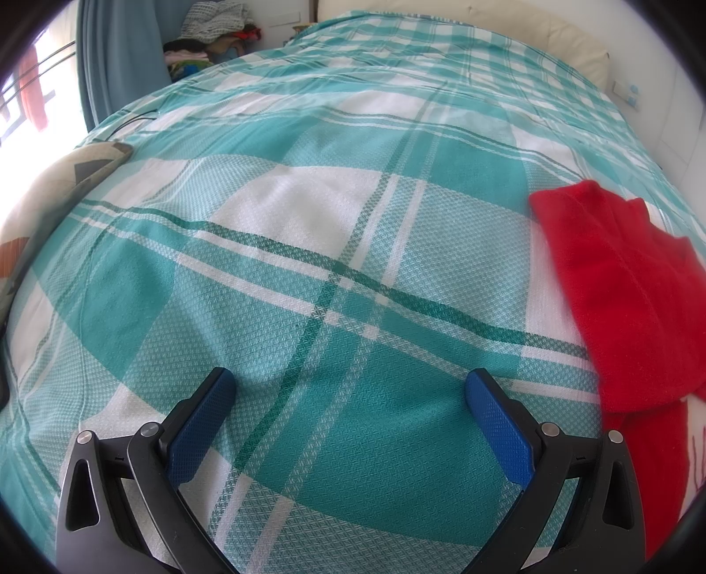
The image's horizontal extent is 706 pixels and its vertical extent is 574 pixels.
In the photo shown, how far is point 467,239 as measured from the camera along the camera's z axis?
124 mm

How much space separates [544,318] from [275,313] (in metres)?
0.12

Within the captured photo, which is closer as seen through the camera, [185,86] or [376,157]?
[376,157]

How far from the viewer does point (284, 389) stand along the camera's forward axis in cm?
8.6

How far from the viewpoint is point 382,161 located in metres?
0.16

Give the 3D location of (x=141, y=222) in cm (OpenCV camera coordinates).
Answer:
(-13.9, -4.7, 13.9)

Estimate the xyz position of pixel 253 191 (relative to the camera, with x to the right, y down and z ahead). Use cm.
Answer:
(-5.6, -6.0, 14.6)

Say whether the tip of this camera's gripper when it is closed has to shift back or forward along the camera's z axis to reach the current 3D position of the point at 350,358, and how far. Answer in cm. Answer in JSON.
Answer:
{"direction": "back", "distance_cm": 4.1}

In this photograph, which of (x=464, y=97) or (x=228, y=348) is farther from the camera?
(x=464, y=97)

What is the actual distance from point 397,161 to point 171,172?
0.600ft

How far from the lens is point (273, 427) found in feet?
0.27

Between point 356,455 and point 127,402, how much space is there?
0.09 m

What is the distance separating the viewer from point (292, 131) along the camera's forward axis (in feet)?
0.62

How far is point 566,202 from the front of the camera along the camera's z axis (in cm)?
12.6

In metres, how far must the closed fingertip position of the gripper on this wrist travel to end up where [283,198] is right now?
0.10

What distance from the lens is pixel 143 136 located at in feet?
0.89

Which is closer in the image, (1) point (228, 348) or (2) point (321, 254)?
(1) point (228, 348)

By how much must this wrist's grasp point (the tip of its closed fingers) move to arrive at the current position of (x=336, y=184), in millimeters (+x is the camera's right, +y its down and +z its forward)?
(-7, -97, 17)

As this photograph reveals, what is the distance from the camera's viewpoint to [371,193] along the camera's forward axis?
0.467 ft

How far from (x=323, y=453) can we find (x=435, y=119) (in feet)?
0.83

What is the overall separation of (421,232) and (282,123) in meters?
0.17

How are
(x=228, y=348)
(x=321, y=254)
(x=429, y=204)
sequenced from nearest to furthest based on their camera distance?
(x=228, y=348) → (x=321, y=254) → (x=429, y=204)

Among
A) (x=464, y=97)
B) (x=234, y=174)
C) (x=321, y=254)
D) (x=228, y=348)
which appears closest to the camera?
(x=228, y=348)

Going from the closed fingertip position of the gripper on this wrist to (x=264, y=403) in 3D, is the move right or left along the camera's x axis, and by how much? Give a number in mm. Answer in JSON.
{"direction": "left", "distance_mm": 29}

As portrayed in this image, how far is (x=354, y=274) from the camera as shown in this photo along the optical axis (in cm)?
11.0

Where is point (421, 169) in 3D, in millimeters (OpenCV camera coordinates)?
(45, -78, 155)

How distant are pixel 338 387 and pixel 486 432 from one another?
0.05 metres
